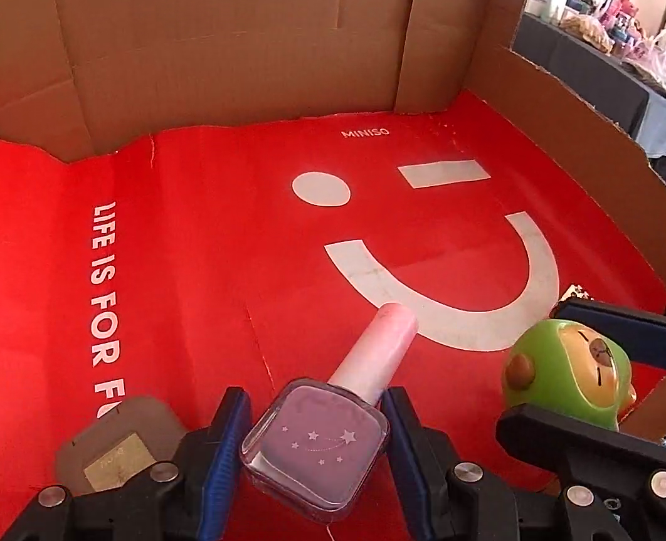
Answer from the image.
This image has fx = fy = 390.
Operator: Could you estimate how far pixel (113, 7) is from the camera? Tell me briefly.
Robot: Approximately 0.148 m.
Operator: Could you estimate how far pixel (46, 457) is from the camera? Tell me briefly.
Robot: Approximately 0.098 m.
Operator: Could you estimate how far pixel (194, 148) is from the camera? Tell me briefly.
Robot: Approximately 0.214 m.
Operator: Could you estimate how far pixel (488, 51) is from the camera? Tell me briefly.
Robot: Approximately 0.245 m.
